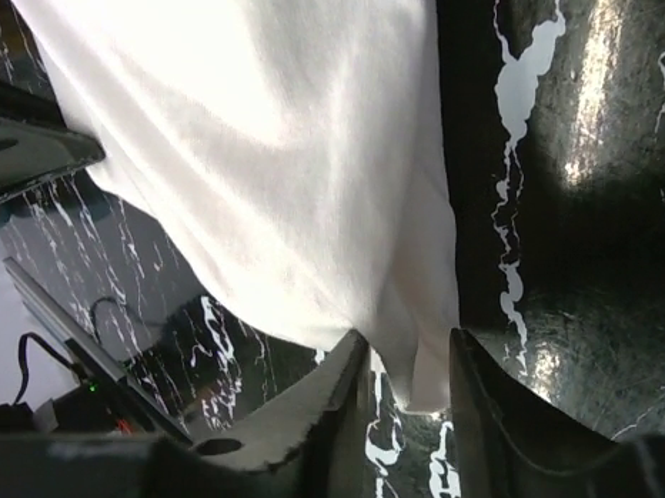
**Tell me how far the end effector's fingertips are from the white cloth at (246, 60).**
0.093 m.

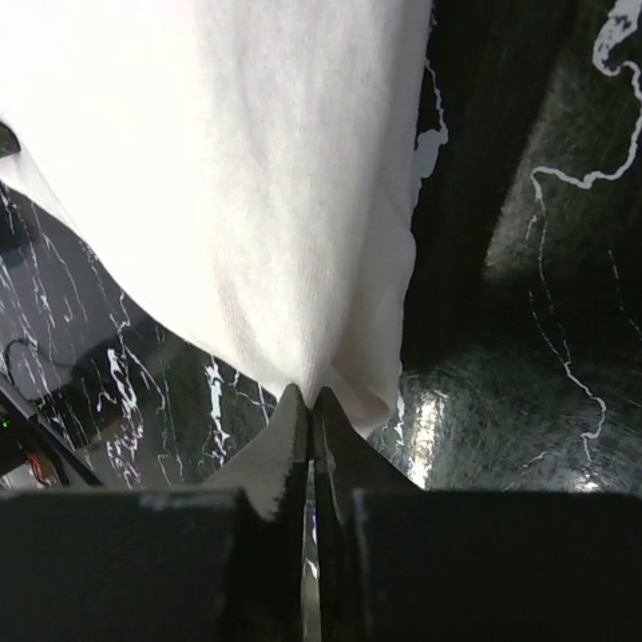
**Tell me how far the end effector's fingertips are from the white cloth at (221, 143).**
0.073 m.

